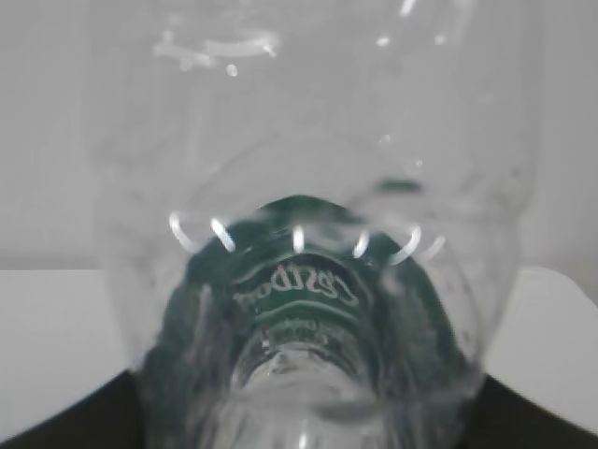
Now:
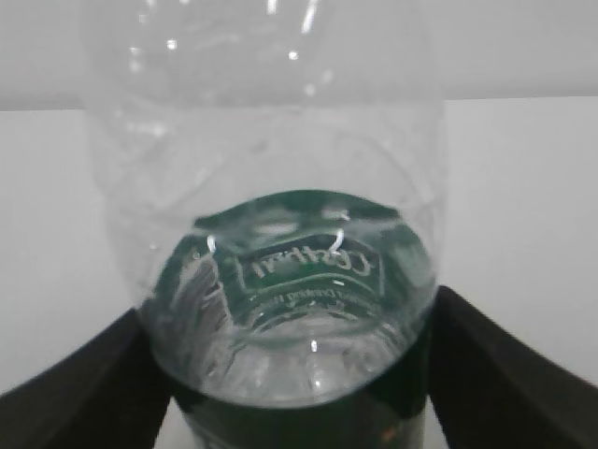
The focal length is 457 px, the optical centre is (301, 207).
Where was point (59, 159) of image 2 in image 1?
[47, 321]
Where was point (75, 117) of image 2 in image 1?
[57, 276]
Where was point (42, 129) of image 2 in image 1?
[29, 289]
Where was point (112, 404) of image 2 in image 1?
on the gripper
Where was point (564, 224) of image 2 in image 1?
hidden
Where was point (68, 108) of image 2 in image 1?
[49, 263]
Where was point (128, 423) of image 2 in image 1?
on the gripper
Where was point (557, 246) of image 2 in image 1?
hidden
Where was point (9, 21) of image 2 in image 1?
[9, 199]
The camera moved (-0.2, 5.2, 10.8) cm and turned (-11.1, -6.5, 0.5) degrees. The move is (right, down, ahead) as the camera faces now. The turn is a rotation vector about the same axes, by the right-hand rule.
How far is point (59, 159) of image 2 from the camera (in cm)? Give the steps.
Match in image 1: (47, 321)
Lens distortion: small
Without the rotation = (47, 321) rotated by (11.1, 6.5, -0.5) degrees = (118, 228)
Shift in y = 228 - 159 = 69 px
Pixels from centre = 228 - 207 = 21 px
Depth = (focal length * move down - pixels from centre * move ahead) / shift = (457 * 5.2 - 21 * 10.8) / 69 = (2376.4 - 226.8) / 69 = 2149.6 / 69 = 31.2 cm
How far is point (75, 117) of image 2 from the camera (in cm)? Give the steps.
Match in image 1: (57, 276)
Lens distortion: small
Without the rotation = (57, 276) rotated by (11.1, 6.5, -0.5) degrees = (122, 187)
Shift in y = 187 - 117 = 70 px
Pixels from centre = 187 - 207 = -20 px
Depth = (focal length * move down - pixels from centre * move ahead) / shift = (457 * 5.2 - (-20) * 10.8) / 70 = (2376.4 - (-216)) / 70 = 2592.4 / 70 = 37.0 cm
